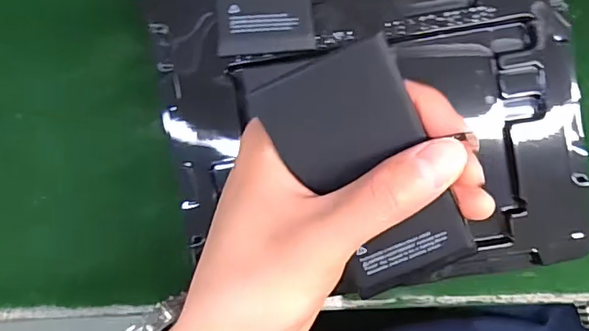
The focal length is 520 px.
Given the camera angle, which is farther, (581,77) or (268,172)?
(581,77)

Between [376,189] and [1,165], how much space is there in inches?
10.06

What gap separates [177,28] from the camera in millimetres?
274

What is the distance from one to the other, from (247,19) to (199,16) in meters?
0.025

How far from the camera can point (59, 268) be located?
32.9 cm

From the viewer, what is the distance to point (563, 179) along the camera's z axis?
10.34 inches

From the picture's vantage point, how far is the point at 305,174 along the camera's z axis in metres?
0.182

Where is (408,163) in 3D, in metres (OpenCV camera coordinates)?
(0.038, -0.001, 0.168)

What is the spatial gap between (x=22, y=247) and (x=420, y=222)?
0.825ft

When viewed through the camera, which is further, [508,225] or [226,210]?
[508,225]

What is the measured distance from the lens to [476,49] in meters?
0.272

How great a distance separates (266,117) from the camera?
17.5 cm

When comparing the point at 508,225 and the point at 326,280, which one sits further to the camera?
the point at 508,225

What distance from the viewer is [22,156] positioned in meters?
0.325

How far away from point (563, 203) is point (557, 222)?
0.011 meters

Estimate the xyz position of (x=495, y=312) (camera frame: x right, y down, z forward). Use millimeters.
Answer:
(131, 95, 329)

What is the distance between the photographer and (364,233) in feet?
0.554

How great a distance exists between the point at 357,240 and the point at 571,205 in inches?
6.24

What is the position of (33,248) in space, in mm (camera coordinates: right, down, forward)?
(-156, 49, 329)

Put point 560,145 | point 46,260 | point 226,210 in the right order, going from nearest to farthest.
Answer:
point 226,210 → point 560,145 → point 46,260

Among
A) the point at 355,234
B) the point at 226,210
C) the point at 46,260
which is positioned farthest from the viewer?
the point at 46,260

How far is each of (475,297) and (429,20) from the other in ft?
0.546

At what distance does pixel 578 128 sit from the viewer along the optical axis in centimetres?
26.6
